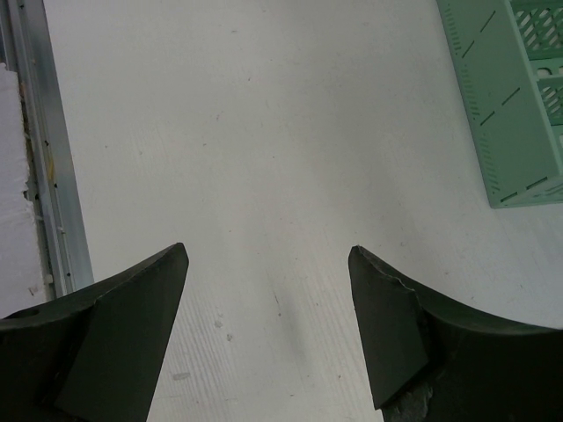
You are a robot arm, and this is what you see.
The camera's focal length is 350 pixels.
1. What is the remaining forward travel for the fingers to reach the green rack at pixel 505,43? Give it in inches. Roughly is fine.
9 in.
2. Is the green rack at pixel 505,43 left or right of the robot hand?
Right.
